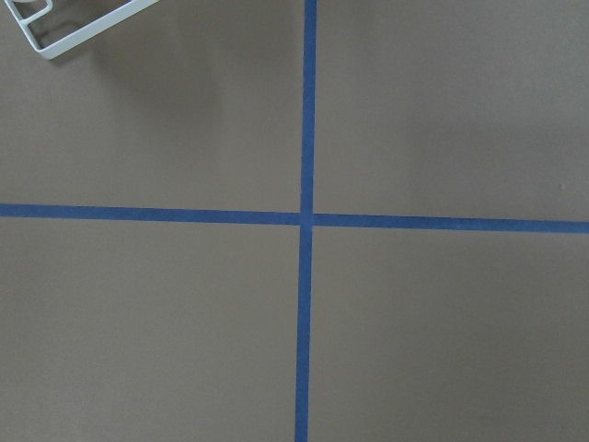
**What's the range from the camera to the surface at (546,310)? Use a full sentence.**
The estimated depth of the surface at (546,310) from the camera is 338 mm.

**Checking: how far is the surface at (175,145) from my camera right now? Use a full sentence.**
The camera sees the surface at (175,145) at a depth of 333 mm.

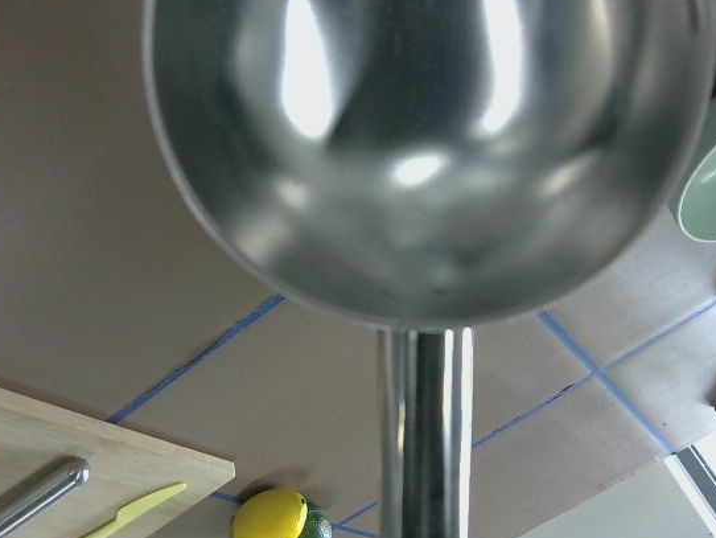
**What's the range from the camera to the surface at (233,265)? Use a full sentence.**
The estimated depth of the surface at (233,265) from the camera is 444 mm.

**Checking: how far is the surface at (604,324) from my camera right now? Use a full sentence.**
The camera sees the surface at (604,324) at a depth of 645 mm.

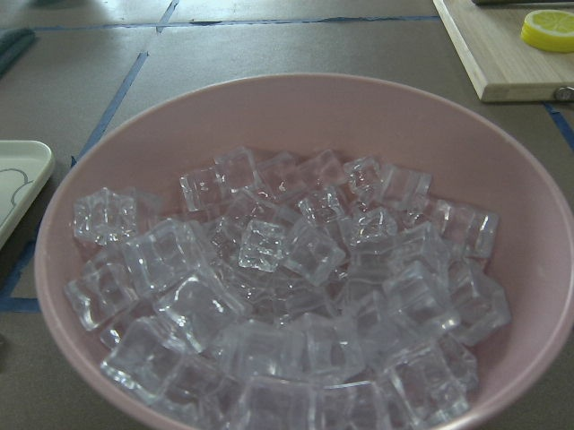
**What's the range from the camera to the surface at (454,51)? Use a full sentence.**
The estimated depth of the surface at (454,51) from the camera is 436 mm.

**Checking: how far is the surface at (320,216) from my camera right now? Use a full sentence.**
The camera sees the surface at (320,216) at a depth of 226 mm.

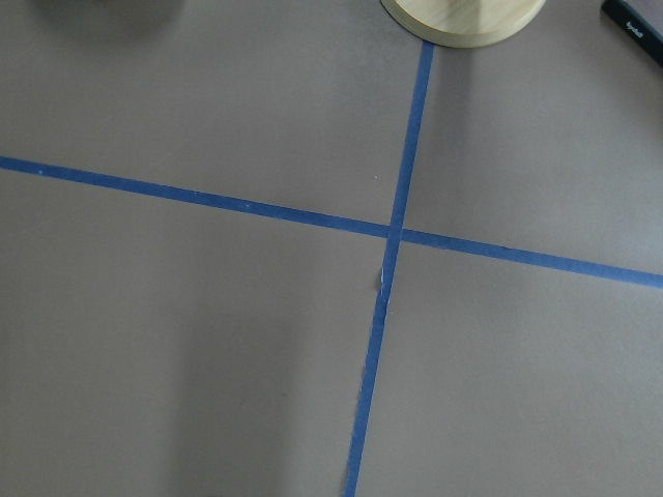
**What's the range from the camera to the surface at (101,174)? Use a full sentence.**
The estimated depth of the surface at (101,174) from the camera is 382 mm.

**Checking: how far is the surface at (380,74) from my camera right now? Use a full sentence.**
The camera sees the surface at (380,74) at a depth of 385 mm.

